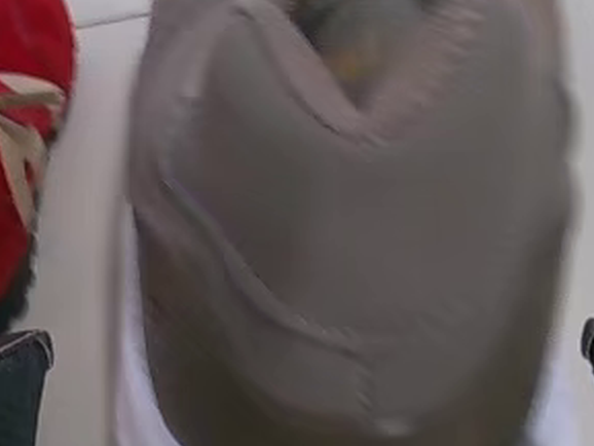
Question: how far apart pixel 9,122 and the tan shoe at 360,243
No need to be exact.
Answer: 12 cm.

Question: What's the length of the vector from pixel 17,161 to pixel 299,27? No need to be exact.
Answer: 11 cm.

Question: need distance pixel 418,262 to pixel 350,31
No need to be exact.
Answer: 3 cm.

